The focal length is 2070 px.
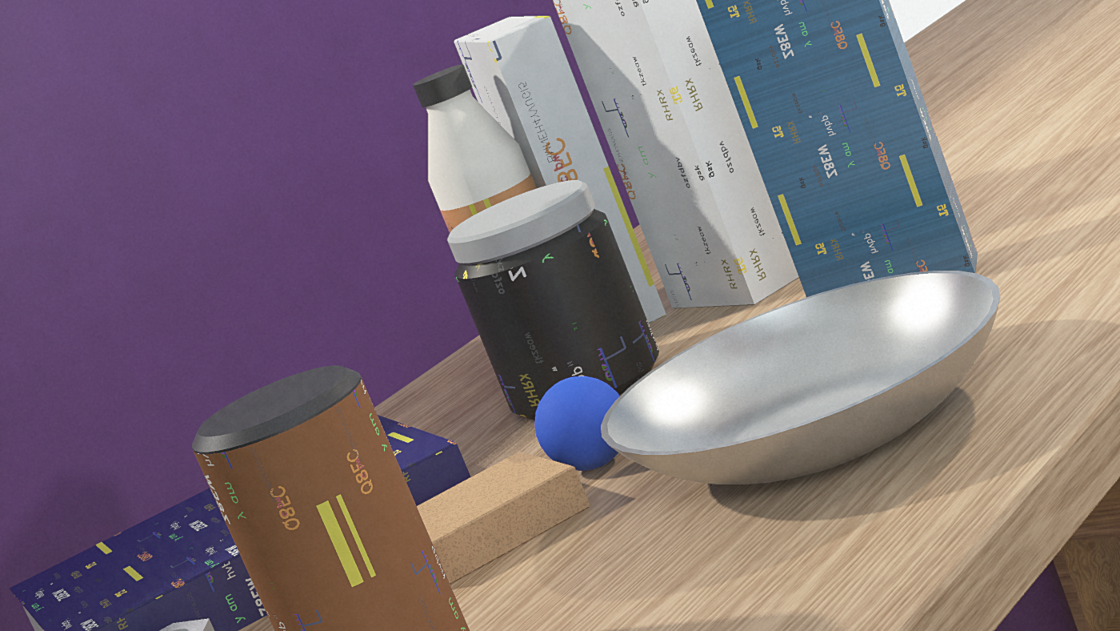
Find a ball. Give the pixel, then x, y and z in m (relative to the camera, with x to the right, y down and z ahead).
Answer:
(575, 422), at (0.007, 0.048, 0.922)

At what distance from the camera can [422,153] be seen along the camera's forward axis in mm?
1634

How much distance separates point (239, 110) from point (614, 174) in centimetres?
41.5

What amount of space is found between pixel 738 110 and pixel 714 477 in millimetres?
250

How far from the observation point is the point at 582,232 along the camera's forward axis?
1027 millimetres

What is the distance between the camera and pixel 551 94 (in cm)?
112.3

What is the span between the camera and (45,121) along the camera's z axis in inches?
54.17

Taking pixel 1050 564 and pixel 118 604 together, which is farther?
pixel 1050 564

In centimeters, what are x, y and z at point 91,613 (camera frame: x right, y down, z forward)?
(-20.8, 13.2, 91.8)

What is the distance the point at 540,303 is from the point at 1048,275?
24.4cm

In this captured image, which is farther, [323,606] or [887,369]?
[887,369]

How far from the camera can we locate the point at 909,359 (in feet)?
2.93

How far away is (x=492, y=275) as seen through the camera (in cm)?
102.4

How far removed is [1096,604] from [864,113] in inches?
56.27

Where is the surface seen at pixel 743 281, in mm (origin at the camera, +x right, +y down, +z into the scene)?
(98, -18, 1105)

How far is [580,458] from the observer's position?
928 mm

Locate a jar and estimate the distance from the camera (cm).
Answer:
(551, 295), 102.1 cm

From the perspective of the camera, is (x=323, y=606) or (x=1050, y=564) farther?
(x=1050, y=564)

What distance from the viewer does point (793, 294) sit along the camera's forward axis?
1.10 metres
